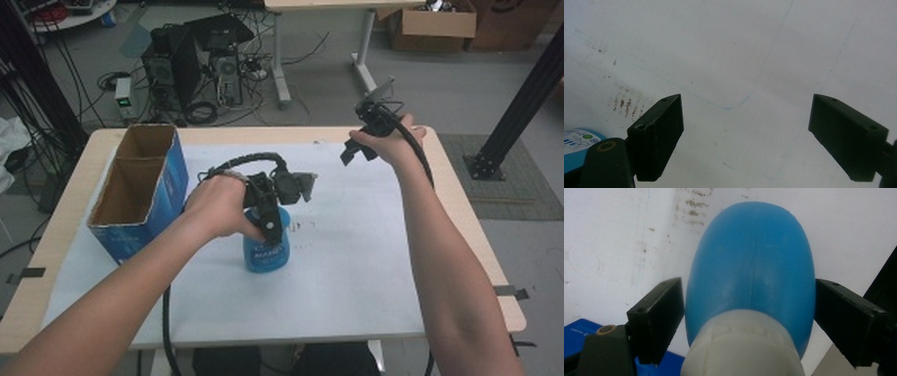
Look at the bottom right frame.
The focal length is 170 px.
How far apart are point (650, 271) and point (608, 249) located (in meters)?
0.067

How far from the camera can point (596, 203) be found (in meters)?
0.221

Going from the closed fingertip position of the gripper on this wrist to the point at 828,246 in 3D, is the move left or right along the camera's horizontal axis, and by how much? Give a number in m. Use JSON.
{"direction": "right", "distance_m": 0.108}

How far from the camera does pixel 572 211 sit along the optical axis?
9.00 inches

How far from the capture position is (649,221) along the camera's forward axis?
0.723ft

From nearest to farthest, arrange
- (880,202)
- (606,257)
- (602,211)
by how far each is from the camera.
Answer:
(880,202) → (602,211) → (606,257)

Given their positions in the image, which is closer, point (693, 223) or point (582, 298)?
point (693, 223)

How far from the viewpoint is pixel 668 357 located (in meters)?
0.272

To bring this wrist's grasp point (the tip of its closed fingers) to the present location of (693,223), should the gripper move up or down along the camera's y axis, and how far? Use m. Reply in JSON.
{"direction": "up", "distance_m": 0.081}

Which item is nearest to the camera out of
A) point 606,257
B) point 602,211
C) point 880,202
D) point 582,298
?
point 880,202

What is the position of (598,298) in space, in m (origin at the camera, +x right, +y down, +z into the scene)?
(-0.211, 0.027, 0.269)

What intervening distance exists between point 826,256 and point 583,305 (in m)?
0.372

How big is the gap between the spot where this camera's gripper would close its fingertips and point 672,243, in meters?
0.153

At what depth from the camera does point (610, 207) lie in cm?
22.0

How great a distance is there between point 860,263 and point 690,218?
215 millimetres

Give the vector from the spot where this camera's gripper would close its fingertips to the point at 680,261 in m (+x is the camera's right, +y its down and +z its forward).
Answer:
(-0.079, -0.035, 0.119)

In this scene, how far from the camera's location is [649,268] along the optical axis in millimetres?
241

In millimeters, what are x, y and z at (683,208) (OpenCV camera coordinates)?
(-59, -92, 210)

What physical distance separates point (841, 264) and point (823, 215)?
0.064m

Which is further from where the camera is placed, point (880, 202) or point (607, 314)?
point (607, 314)

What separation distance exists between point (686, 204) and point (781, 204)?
0.113m

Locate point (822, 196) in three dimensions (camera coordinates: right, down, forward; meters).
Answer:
(0.102, -0.095, 0.188)

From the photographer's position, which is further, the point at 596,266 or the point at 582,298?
the point at 582,298

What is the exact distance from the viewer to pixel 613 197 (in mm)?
216

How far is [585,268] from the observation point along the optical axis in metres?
0.254

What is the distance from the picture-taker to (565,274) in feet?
0.860

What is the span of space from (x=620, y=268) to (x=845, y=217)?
0.302 meters
